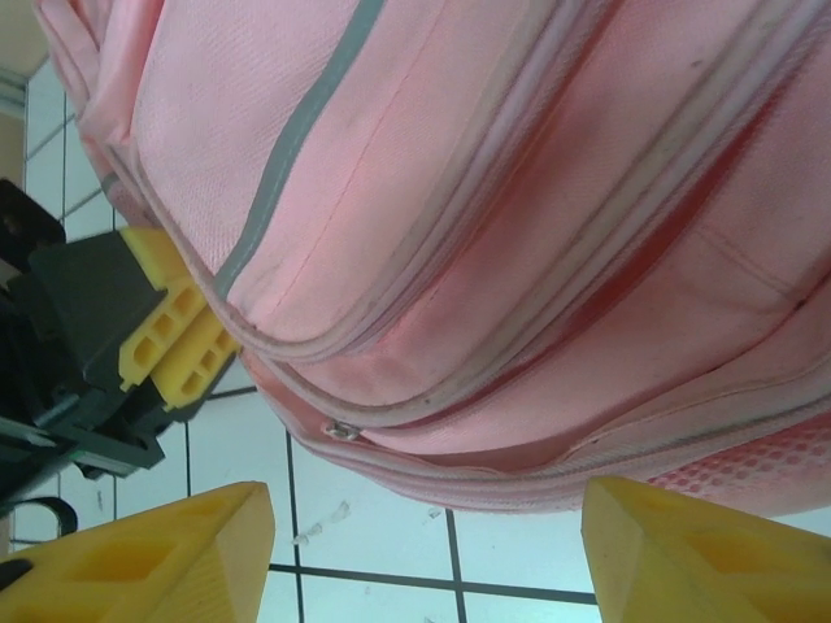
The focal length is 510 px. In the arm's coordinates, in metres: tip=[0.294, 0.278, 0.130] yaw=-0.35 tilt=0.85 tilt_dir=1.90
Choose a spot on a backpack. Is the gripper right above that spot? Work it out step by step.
Backpack: pixel (507, 243)
Going straight down, the gripper lands at: (545, 471)
Gap right in the picture ≈ 0.005 m, ignoring height (the point only appears left of the landing spot because of the viewpoint)
Gap up in the picture ≈ 0.055 m
Picture right, in the arm's axes = (cos(yaw), sin(yaw)) = (cos(-0.35), sin(-0.35)) = (0.939, -0.343)
Picture up, in the arm's axes = (-sin(yaw), cos(yaw)) = (0.343, 0.939)
Move = gap right × picture right + gap up × picture up = 0.005 × (0.939, -0.343) + 0.055 × (0.343, 0.939) = (0.024, 0.050) m
Goal = tip + move = (0.294, 0.278) + (0.024, 0.050) = (0.318, 0.328) m
Length of the move = √(0.024² + 0.050²) = 0.055 m
Lined up (within 0.02 m)? 0.055 ≥ 0.02, so no
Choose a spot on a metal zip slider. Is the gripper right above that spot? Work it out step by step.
Metal zip slider: pixel (335, 428)
Going straight down, the gripper lands at: (545, 471)
Gap right in the picture ≈ -0.065 m
Gap up in the picture ≈ 0.011 m
Picture right, in the arm's axes = (cos(yaw), sin(yaw)) = (cos(-0.35), sin(-0.35)) = (0.939, -0.343)
Picture up, in the arm's axes = (-sin(yaw), cos(yaw)) = (0.343, 0.939)
Move = gap right × picture right + gap up × picture up = -0.065 × (0.939, -0.343) + 0.011 × (0.343, 0.939) = (-0.057, 0.033) m
Goal = tip + move = (0.294, 0.278) + (-0.057, 0.033) = (0.237, 0.311) m
Length of the move = √((-0.057)² + 0.033²) = 0.066 m
Lined up (within 0.02 m)? 0.066 ≥ 0.02, so no
